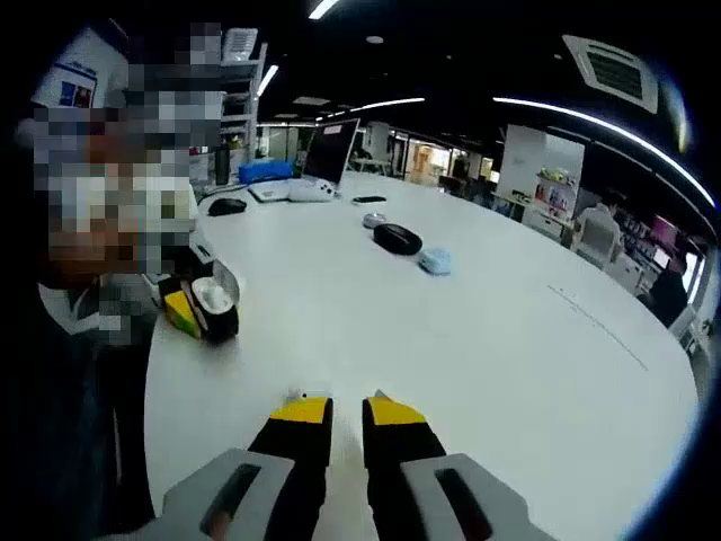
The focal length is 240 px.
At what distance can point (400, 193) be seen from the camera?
911 millimetres

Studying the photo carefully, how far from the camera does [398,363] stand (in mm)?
182

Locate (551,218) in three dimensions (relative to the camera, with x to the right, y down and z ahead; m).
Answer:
(2.270, -0.762, 1.917)

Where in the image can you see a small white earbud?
(297, 395)

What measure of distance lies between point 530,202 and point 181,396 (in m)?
3.729

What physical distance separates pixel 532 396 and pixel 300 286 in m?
0.264

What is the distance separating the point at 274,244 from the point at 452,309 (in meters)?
0.278

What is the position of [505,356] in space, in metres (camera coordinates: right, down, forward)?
(0.149, 0.069, 0.189)

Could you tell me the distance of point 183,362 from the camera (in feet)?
0.506

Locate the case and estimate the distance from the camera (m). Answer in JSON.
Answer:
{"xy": [213, 310], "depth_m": 0.155}

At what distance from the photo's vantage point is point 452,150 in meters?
4.833

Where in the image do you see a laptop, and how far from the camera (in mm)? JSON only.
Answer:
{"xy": [316, 169], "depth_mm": 811}

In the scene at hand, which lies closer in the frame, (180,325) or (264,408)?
(264,408)

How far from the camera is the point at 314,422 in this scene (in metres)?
0.078

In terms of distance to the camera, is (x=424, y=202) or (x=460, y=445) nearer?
(x=460, y=445)

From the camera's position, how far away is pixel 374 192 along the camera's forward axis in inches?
33.49

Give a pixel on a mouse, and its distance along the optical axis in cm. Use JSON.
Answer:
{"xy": [227, 206], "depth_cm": 49.4}

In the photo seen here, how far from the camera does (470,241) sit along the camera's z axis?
1.543ft

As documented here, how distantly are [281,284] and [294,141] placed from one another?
21.532 ft

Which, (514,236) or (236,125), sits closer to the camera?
(514,236)

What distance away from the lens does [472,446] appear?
116 mm
